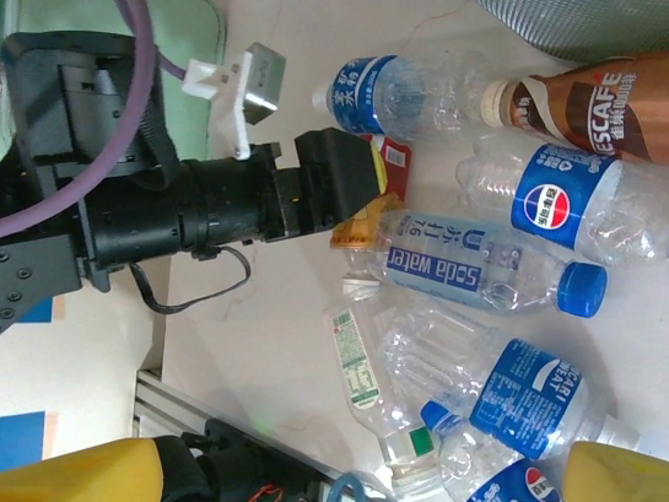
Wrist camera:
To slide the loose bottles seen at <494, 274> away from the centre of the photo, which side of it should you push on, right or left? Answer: left
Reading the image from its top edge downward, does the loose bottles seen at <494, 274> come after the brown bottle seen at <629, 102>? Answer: yes
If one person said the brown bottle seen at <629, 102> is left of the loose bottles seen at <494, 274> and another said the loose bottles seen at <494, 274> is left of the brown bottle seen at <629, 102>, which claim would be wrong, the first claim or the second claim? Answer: the first claim
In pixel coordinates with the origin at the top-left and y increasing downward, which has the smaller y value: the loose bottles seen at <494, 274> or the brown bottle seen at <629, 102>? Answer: the brown bottle
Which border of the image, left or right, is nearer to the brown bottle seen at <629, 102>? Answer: right
